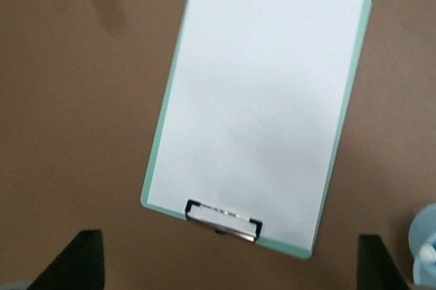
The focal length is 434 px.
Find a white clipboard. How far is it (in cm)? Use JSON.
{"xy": [255, 110], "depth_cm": 51.6}
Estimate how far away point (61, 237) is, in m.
0.57
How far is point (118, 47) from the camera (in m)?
0.57
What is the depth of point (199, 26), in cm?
54.0
